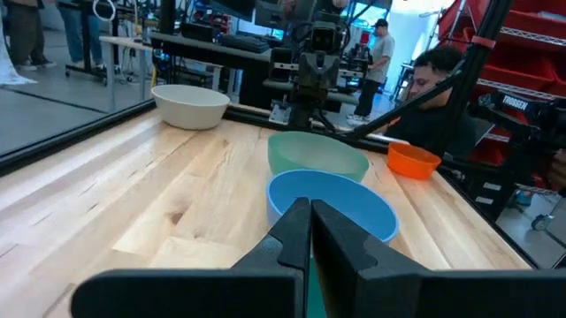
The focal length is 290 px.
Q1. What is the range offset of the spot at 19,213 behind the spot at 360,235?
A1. 23.1 cm.

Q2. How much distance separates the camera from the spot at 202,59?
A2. 103.3 cm.

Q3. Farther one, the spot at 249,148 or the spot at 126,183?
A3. The spot at 249,148.

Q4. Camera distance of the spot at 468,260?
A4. 39.6 cm.

